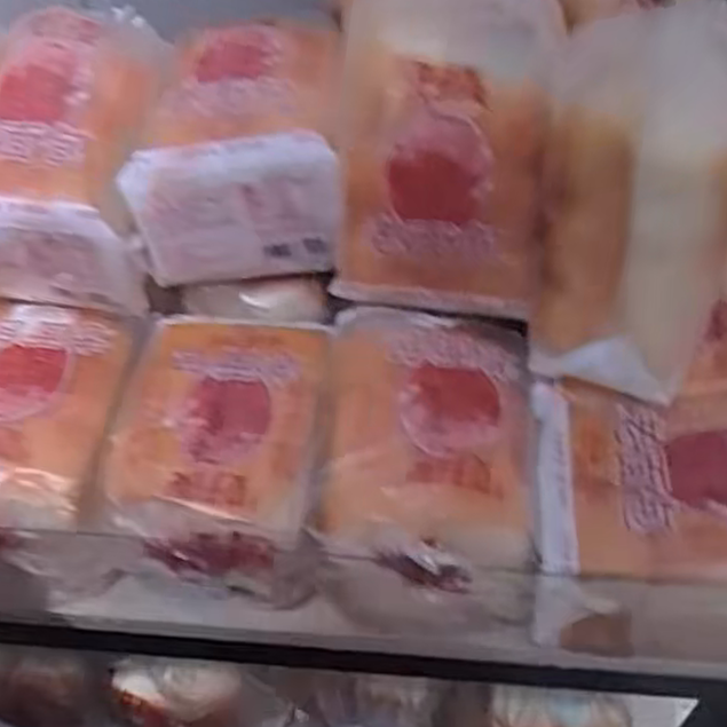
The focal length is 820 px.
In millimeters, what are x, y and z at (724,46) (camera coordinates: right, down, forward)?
(196, -172, 451)

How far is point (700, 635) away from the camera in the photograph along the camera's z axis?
50.4 cm

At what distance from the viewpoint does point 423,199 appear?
51.4 cm

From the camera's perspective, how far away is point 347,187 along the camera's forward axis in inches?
20.82

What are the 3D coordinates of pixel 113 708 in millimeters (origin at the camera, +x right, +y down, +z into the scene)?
(-223, 308, 723)

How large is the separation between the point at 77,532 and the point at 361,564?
0.579 feet

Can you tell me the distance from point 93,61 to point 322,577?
15.22 inches

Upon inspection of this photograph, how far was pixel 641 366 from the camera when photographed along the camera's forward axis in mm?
515

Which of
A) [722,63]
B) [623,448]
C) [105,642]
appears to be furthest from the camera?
[105,642]

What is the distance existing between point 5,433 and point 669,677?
1.508 feet

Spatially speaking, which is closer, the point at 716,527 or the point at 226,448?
the point at 716,527

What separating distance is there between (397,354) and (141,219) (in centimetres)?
19.8

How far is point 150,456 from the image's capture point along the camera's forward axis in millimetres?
523

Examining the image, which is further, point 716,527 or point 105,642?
point 105,642

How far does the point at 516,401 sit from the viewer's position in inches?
21.26

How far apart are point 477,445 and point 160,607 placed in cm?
24.4

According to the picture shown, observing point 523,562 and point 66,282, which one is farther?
point 66,282

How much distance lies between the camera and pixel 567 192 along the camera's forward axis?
50.2 cm

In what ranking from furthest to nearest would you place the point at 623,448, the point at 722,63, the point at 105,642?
1. the point at 105,642
2. the point at 623,448
3. the point at 722,63

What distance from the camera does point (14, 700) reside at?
2.374 ft

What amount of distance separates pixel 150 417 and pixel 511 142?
28.7 cm

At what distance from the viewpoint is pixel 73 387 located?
54.3 centimetres

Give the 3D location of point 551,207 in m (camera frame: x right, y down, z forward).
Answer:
(0.116, -0.096, 0.510)
